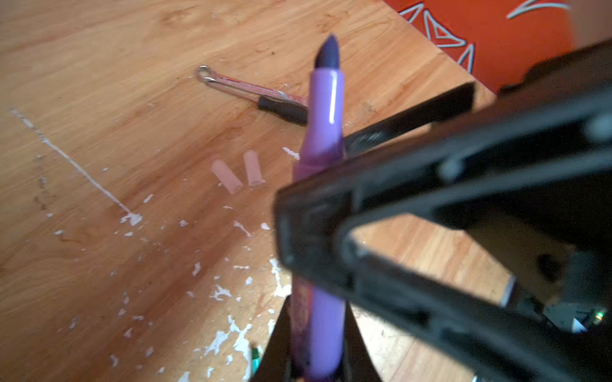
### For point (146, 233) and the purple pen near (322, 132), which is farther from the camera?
point (146, 233)

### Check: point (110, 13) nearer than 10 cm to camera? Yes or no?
no

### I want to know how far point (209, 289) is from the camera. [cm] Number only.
20.0

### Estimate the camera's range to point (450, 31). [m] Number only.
0.457

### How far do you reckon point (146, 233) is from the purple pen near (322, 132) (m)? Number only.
0.231

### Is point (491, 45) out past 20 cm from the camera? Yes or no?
yes

